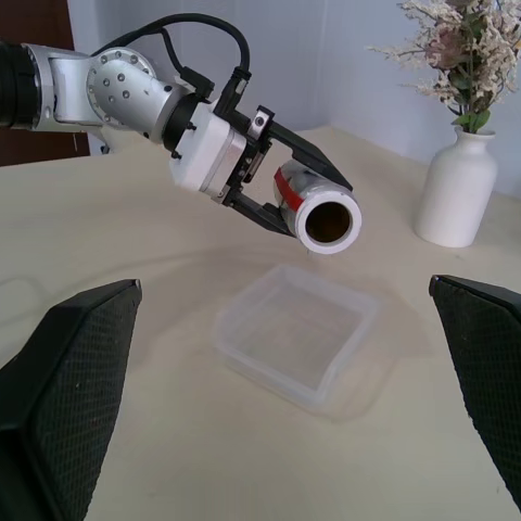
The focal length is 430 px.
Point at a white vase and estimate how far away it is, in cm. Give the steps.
Location: (462, 173)
Edge pixels: (442, 246), (473, 135)
Size in pixels = sqrt((473 - 442)^2 + (246 - 135)^2) = 115 px
Physical size ≈ 14.0 cm
Distance = focal length * physical size / size in pixels = 430 * 14.0 / 115 = 52.3 cm
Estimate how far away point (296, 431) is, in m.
0.302
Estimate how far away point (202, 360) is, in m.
0.352
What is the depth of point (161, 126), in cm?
32.0
